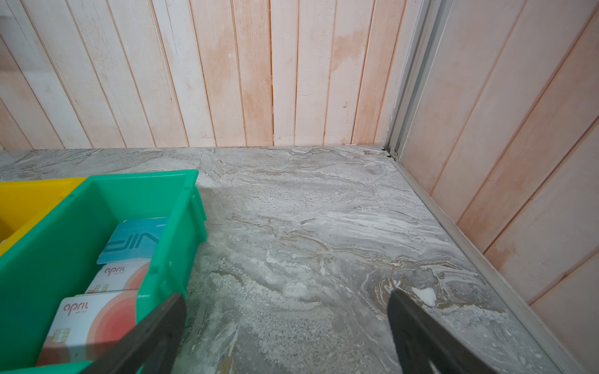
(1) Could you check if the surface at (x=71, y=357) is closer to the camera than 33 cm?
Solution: yep
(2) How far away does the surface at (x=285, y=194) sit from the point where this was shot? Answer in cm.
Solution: 33.3 cm
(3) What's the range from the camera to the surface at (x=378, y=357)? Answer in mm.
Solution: 170 mm
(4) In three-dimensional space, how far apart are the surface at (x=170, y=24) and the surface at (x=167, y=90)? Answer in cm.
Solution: 11.1 cm
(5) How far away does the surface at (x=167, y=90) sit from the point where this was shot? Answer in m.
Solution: 0.432 m
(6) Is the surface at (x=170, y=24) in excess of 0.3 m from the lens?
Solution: yep
